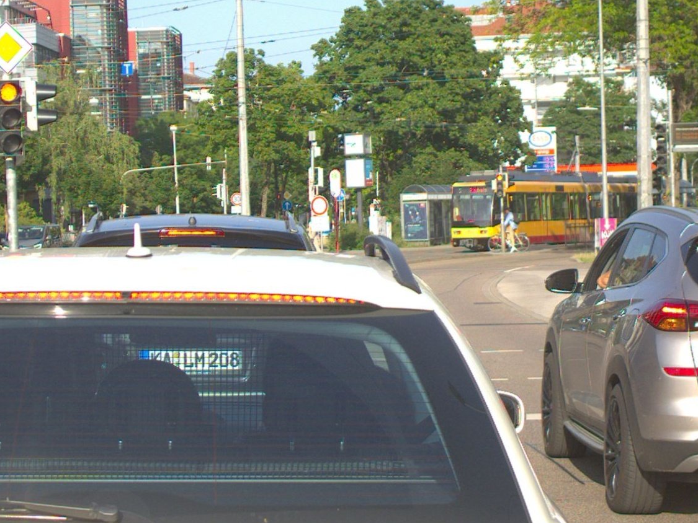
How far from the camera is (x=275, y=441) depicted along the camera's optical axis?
11.4 feet

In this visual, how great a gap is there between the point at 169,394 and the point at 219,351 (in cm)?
11

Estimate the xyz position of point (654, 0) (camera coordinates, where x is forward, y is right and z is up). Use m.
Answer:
(77.50, 11.05, 9.41)

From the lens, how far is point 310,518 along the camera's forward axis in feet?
11.4

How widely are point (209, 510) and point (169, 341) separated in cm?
32

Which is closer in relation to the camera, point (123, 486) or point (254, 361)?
point (123, 486)

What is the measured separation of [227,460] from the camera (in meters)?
3.43

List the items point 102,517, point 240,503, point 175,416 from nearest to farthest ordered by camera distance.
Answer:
point 102,517 < point 240,503 < point 175,416

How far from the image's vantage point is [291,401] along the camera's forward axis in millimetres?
3560

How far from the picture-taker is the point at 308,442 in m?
3.51

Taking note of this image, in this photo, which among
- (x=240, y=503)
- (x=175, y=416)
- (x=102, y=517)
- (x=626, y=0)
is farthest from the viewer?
(x=626, y=0)

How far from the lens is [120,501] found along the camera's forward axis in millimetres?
3359

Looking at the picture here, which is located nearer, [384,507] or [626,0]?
[384,507]

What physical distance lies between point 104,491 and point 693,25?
66.8m

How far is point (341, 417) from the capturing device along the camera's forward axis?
140 inches

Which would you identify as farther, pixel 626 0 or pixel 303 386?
pixel 626 0

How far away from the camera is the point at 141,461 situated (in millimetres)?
3413

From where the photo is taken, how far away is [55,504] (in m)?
3.43

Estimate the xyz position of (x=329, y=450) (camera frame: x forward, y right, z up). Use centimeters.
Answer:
(343, -3, -30)

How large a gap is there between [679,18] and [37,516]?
6889cm

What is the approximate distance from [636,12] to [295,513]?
66922 millimetres

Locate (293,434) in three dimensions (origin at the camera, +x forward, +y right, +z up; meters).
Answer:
(3.51, -0.09, -0.28)

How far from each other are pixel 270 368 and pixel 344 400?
0.21m
